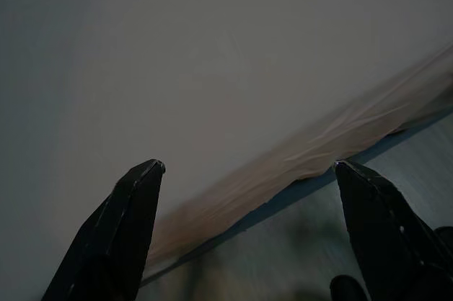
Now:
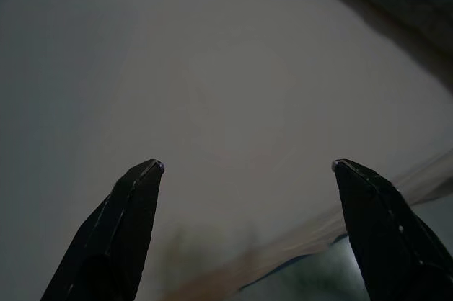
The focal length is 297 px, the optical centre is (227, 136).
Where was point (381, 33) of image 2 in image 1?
out of view
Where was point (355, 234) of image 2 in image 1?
on the gripper
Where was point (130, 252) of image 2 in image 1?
on the gripper
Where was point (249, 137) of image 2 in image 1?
[238, 50]
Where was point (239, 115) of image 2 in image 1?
[227, 29]
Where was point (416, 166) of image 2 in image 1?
[416, 63]
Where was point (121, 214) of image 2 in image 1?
on the gripper
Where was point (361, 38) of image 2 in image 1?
out of view
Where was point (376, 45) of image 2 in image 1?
out of view
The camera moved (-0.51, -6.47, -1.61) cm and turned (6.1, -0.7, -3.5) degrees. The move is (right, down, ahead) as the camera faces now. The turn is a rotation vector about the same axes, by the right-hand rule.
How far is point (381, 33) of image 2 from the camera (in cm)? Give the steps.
In image 1: out of view, so can't triangulate
Depth by eye ≈ 38.3 cm
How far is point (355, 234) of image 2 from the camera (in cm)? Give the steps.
In image 1: it moves with the camera, so can't triangulate
Depth by eye ≈ 9.3 cm
